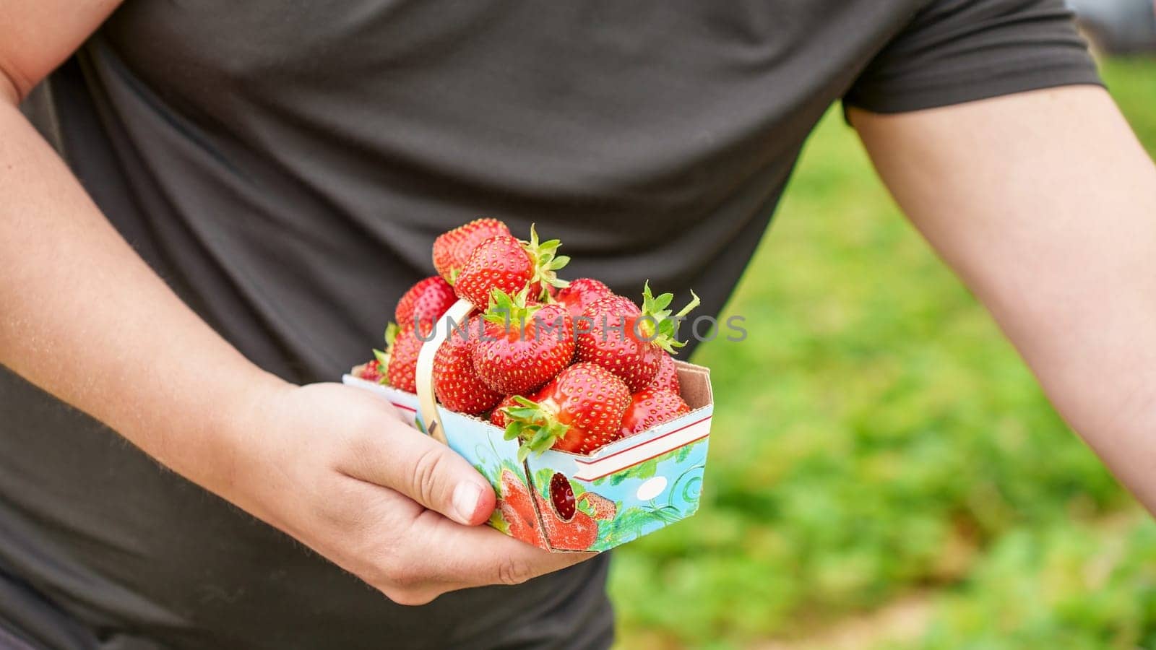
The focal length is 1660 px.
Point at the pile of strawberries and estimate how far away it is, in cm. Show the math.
Location: (535, 344)
Opposite edges: (402, 300), (688, 406)
Apparent size = sqrt((688 - 402)**2 + (406 - 300)**2) = 305 px
Real size ~ 12.7 cm
Distance from the camera = focal length * real size / apparent size = 1660 * 12.7 / 305 = 69.1 cm
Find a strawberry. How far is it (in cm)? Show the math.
Location: (570, 412)
Opposite edges: (506, 436), (629, 391)
Apparent size = sqrt((629 - 506)**2 + (436 - 391)**2) = 131 px
Real size ~ 5.2 cm
Distance from the camera = focal length * real size / apparent size = 1660 * 5.2 / 131 = 65.9 cm
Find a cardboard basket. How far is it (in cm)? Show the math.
Location: (564, 478)
Opposite edges: (346, 380), (699, 495)
Apparent size = sqrt((699 - 346)**2 + (495 - 380)**2) = 371 px
Real size ~ 14.8 cm
Distance from the camera = focal length * real size / apparent size = 1660 * 14.8 / 371 = 66.2 cm
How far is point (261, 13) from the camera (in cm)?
71.1
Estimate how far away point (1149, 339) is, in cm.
75.9
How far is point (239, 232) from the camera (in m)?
0.763
